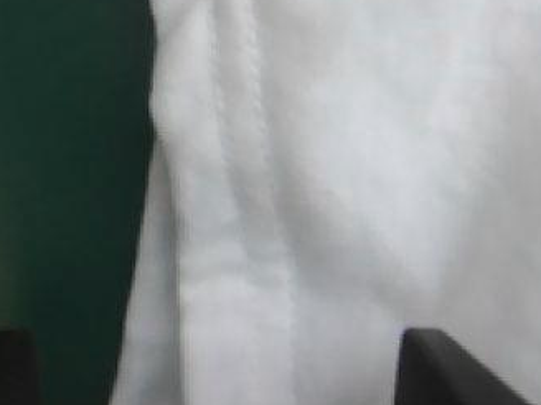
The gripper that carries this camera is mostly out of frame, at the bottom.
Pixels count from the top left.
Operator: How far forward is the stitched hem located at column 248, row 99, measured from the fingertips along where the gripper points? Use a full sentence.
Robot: Looking down the gripper's axis, the fingertips are behind the stitched hem located at column 248, row 99 by 16 mm.
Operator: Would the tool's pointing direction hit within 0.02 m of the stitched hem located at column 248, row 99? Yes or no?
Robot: no
